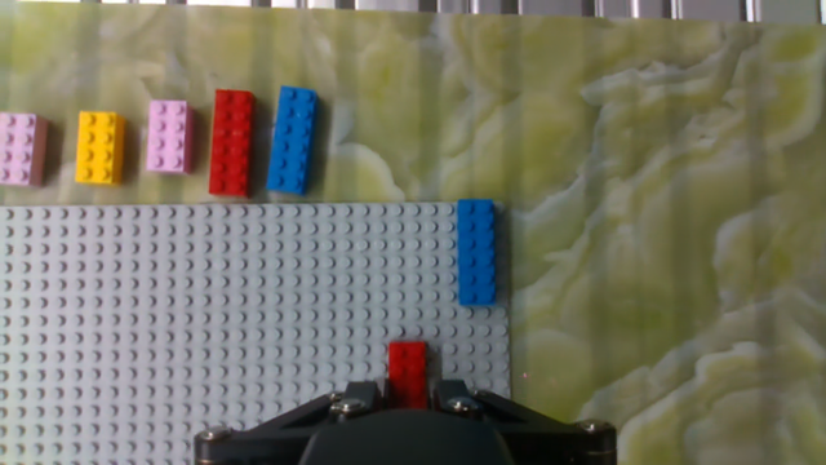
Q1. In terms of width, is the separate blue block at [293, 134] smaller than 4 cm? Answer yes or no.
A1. Yes.

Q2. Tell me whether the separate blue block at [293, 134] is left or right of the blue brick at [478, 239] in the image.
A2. Left.

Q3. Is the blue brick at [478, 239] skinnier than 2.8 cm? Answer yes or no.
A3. Yes.

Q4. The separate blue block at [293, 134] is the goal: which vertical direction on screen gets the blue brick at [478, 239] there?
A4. Up.

